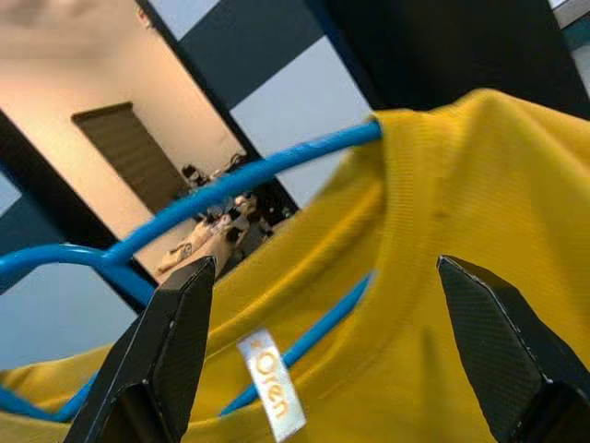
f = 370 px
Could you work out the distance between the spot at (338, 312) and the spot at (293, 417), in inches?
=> 1.6 inches
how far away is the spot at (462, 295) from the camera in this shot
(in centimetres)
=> 9.5 centimetres
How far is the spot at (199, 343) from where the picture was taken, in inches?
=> 3.7 inches
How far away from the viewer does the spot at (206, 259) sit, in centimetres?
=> 11.5 centimetres
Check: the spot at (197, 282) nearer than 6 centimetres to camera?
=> No
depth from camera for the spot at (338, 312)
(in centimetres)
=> 14.8 centimetres
